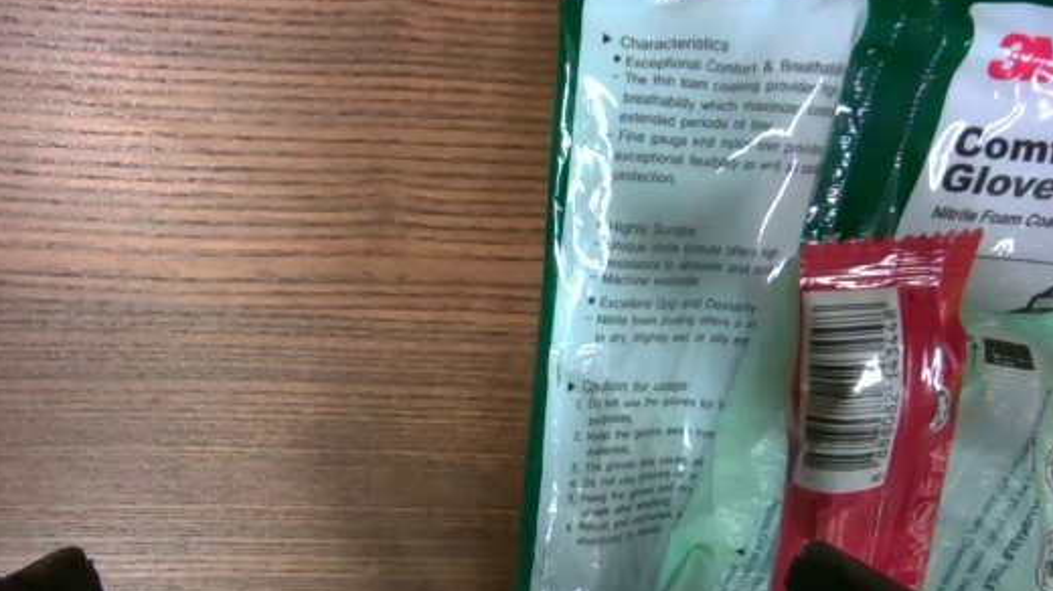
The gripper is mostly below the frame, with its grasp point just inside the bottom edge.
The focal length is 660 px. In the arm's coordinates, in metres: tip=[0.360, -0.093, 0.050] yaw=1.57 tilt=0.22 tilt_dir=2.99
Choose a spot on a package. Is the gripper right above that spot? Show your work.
Package: at (697, 96)
Going straight down, the gripper lands at: (434, 435)
Gap right in the image ~ 0.050 m
Gap up in the image ~ 0.074 m
Image right, in the arm's axes = (cos(yaw), sin(yaw)) = (cos(1.57), sin(1.57)) = (0.001, 1.000)
Image up, in the arm's axes = (-sin(yaw), cos(yaw)) = (-1.000, 0.001)
Move = gap right * image right + gap up * image up = 0.050 * (0.001, 1.000) + 0.074 * (-1.000, 0.001) = (-0.074, 0.050) m
Goal = tip + move = (0.360, -0.093) + (-0.074, 0.050) = (0.286, -0.043) m
Distance to move = sqrt((-0.074)**2 + 0.050**2) = 0.089 m
Lined up (within 0.02 m)? 0.089 >= 0.02, so no
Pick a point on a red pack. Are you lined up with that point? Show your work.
Red pack: at (881, 288)
Going straight down, the gripper lands at: (434, 435)
Gap right in the image ~ 0.067 m
Gap up in the image ~ 0.042 m
Image right, in the arm's axes = (cos(yaw), sin(yaw)) = (cos(1.57), sin(1.57)) = (0.001, 1.000)
Image up, in the arm's axes = (-sin(yaw), cos(yaw)) = (-1.000, 0.001)
Move = gap right * image right + gap up * image up = 0.067 * (0.001, 1.000) + 0.042 * (-1.000, 0.001) = (-0.042, 0.067) m
Goal = tip + move = (0.360, -0.093) + (-0.042, 0.067) = (0.318, -0.026) m
Distance to move = sqrt((-0.042)**2 + 0.067**2) = 0.079 m
Lined up (within 0.02 m)? 0.079 >= 0.02, so no
